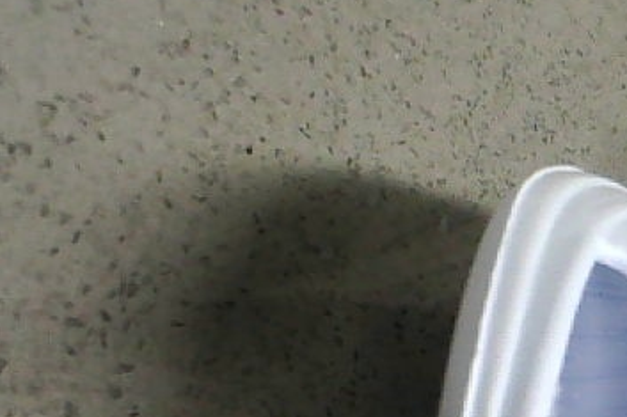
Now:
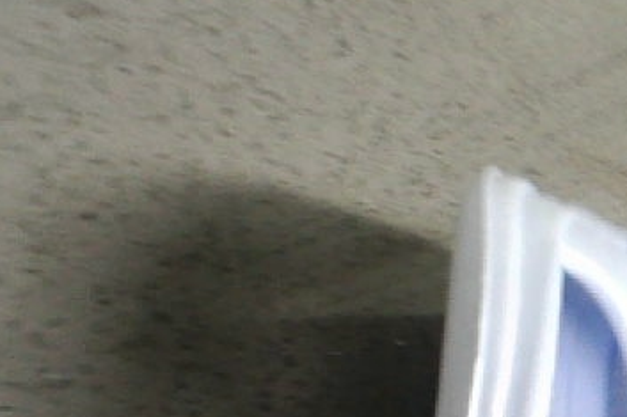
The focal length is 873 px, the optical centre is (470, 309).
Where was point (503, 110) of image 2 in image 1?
[618, 59]
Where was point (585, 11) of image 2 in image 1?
out of view
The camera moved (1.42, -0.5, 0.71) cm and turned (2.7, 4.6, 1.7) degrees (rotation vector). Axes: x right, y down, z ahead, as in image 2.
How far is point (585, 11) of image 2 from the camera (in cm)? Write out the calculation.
In image 1: out of view, so can't triangulate
Depth by eye ≈ 44.5 cm
